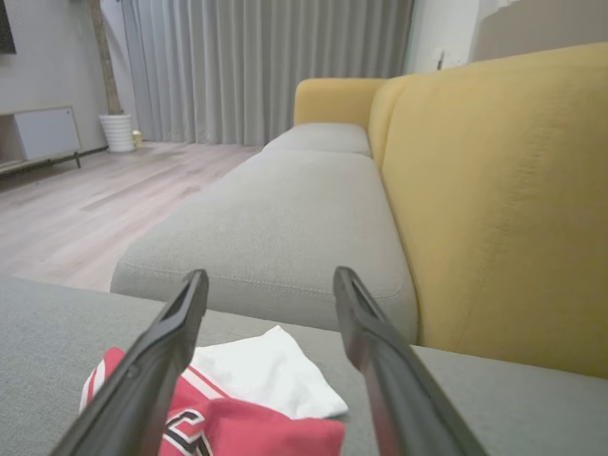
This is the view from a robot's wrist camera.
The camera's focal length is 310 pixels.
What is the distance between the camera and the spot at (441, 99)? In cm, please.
69.6 cm
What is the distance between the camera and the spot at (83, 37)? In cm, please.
280.3 cm
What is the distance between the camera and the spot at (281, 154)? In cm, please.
131.8 cm
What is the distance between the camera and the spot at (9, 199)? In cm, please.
174.8 cm
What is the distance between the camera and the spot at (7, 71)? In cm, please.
211.5 cm
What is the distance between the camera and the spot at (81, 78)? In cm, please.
280.3 cm
